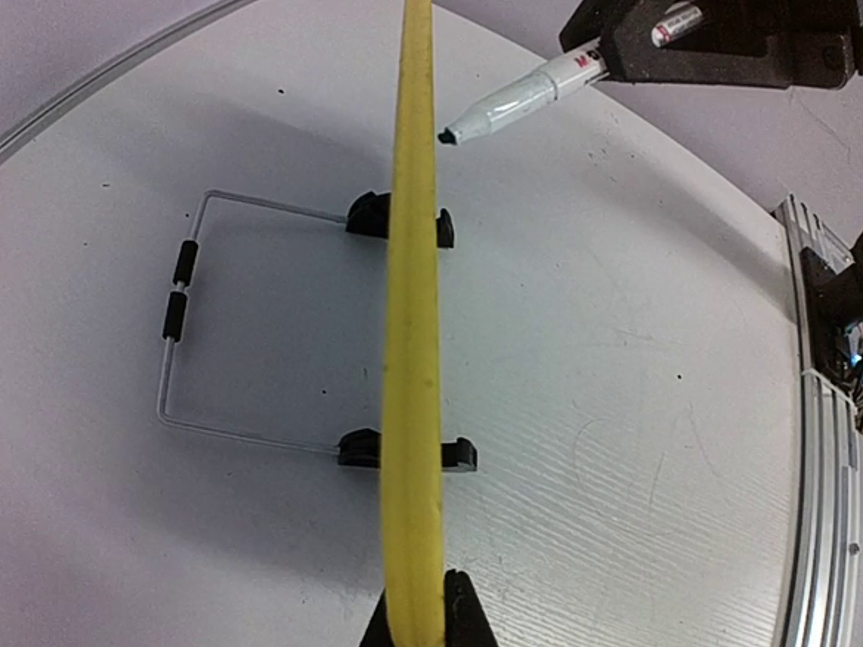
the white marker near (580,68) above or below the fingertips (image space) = above
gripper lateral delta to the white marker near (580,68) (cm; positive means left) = -3.5
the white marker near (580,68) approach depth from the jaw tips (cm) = 6.4
